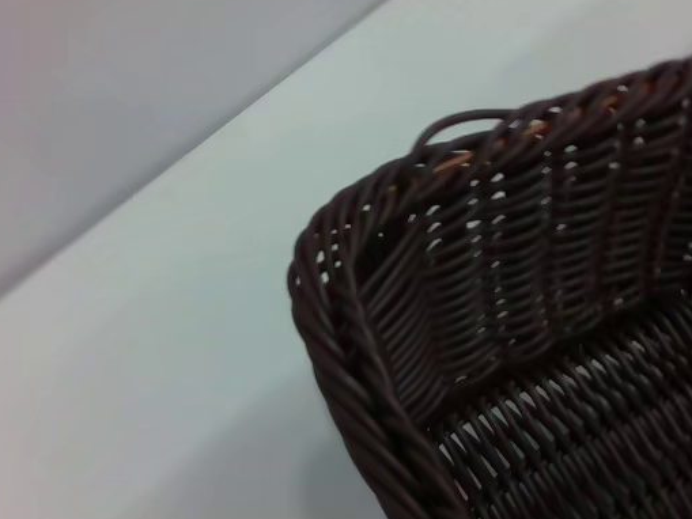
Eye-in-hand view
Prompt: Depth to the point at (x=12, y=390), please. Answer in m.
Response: approximately 0.447m

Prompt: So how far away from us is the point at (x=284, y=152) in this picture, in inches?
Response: approximately 19.2in

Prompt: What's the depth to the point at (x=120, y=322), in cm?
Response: approximately 45.2cm

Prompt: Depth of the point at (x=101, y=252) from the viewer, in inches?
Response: approximately 18.9in

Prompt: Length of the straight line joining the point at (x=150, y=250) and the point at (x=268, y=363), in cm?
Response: approximately 10.4cm

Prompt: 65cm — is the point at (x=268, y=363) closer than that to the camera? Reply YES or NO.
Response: YES

